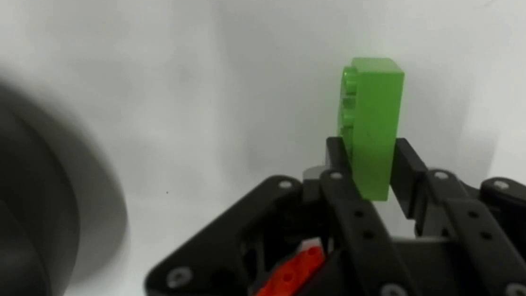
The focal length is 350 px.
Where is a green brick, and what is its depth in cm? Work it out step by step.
Position in the image: (372, 77)
Edges: (338, 124), (396, 131)
Apparent span = sqrt((396 - 338)^2 + (131 - 124)^2) = 58 px
Real span ≈ 2.6 cm
Distance = focal length * real span / apparent span = 350 * 2.6 / 58 = 15.7 cm
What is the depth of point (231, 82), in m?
0.18
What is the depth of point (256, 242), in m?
0.10
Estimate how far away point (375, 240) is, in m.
0.09
